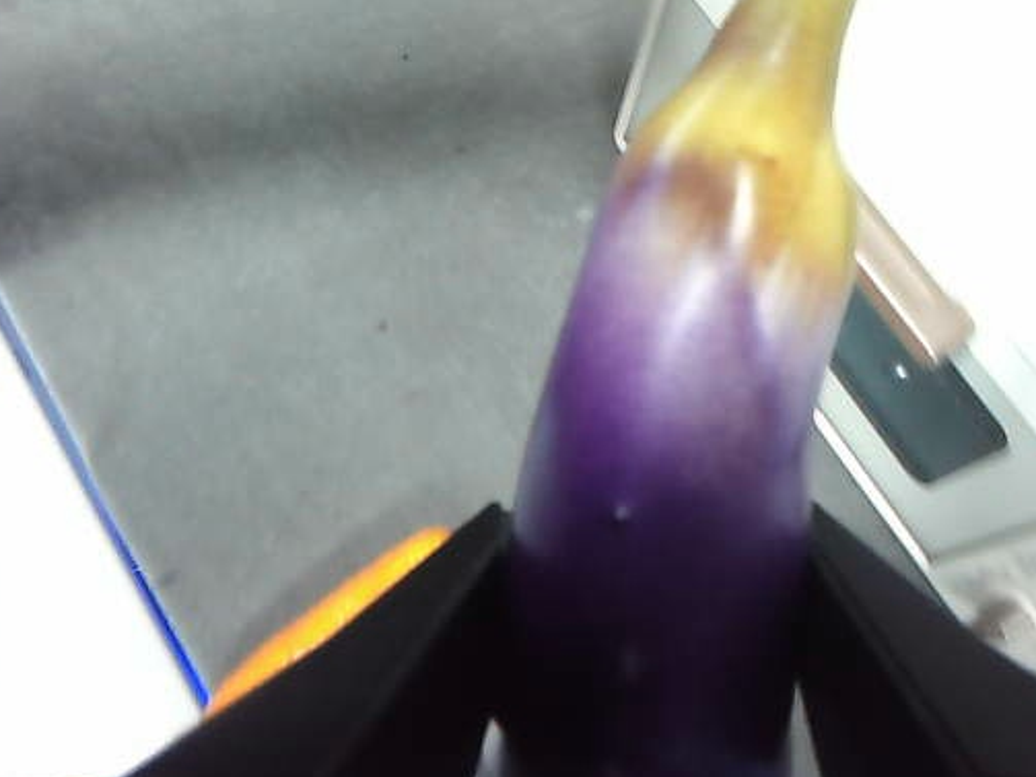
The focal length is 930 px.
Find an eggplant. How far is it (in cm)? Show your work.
Position in the image: (660, 516)
Edge pixels: (550, 365), (814, 399)
Span in the image = √((814 − 550)² + (399 − 365)²) = 266 px
Real span ≈ 2.6 cm
Distance from the camera = focal length × real span ÷ span in the image = 930 × 2.6 ÷ 266 = 9.1 cm
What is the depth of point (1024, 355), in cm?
34.3
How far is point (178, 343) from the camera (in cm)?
48.3
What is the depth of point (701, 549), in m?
0.09
